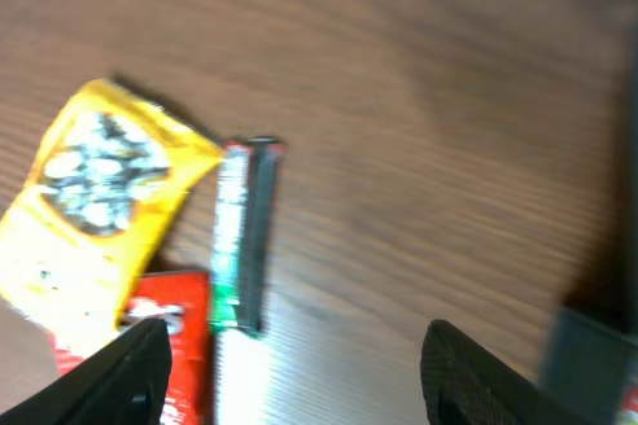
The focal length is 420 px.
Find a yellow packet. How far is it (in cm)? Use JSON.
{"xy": [123, 158], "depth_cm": 27.8}
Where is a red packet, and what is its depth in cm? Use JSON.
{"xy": [169, 297], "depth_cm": 28.7}
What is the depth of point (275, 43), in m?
0.301
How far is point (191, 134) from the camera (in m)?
0.295
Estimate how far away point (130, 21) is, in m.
0.320
